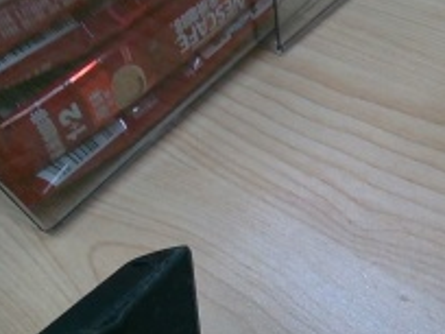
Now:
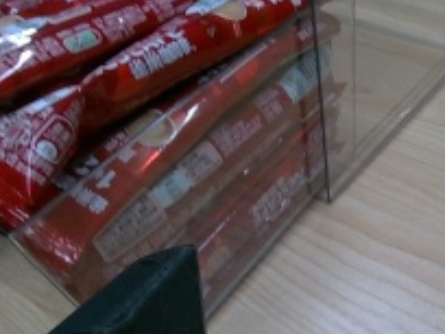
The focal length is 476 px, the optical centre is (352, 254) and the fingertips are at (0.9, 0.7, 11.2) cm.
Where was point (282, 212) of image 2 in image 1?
[218, 51]
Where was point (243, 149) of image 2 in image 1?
out of view
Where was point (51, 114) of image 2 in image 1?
out of view
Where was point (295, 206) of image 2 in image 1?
[236, 49]
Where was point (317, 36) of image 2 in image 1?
out of view
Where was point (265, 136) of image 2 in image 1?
out of view
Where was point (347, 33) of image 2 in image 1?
out of view
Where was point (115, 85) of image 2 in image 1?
out of view
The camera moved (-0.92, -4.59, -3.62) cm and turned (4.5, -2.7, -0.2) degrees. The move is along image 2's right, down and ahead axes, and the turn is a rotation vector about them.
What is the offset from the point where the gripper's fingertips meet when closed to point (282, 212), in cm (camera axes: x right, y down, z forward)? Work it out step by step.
Match in image 1: (218, 51)
Lens distortion: small
Corrected for the turn = (218, 51) rotated by (-4.5, 2.7, 0.2) degrees = (246, 96)
Shift in y = 96 - 212 = -116 px
Pixels from centre = 96 - 254 = -158 px
Depth = (focal length * move down - pixels from centre * move ahead) / shift = (476 * (-4.59) - (-158) * (-3.62)) / (-116) = (-2184.84 - 571.96) / (-116) = -2756.8 / (-116) = 23.8 cm
Right of the camera = (x - centre x) * depth / focal length = (282 - 352) * 23.8 / 476 = -3.5 cm
Down from the camera = (y - centre y) * depth / focal length = (212 - 254) * 23.8 / 476 = -2.1 cm
Offset = (right, down, depth) - fingertips = (-3.5, -2.1, 23.8) - (0.9, 0.7, 11.2) = (-4.4, -2.8, 12.6) cm
Between the fingers? no
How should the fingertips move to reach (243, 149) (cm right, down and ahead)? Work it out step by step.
Match in image 1: out of view, so can't triangulate
Depth: about 18.6 cm
Right of the camera = (x - centre x) * depth / focal length = (243 - 352) * 18.6 / 476 = -4.3 cm
Down from the camera = (y - centre y) * depth / focal length = (149 - 254) * 18.6 / 476 = -4.1 cm
Offset = (right, down, depth) - fingertips = (-4.3, -4.1, 18.6) - (0.9, 0.7, 11.2) = (-5.2, -4.8, 7.4) cm
Between the fingers? no
